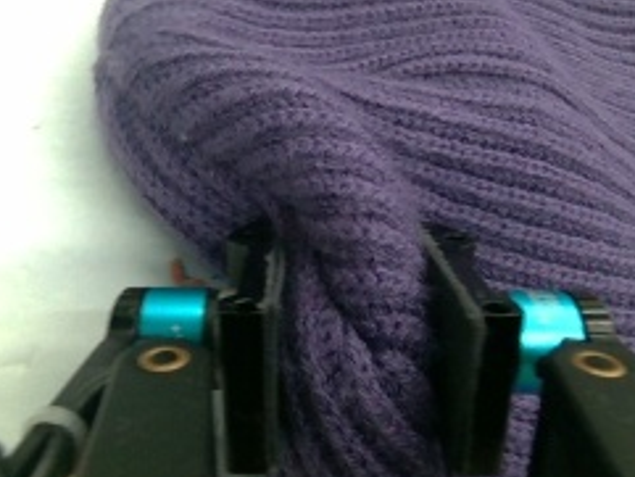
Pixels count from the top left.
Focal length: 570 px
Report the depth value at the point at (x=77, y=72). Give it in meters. 0.126 meters
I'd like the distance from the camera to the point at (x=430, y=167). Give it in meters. 0.097 meters
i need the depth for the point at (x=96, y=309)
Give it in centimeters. 10.2 centimeters
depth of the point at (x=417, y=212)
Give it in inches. 3.7 inches
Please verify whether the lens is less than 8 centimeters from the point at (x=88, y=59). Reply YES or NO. NO
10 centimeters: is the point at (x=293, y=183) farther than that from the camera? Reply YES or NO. NO
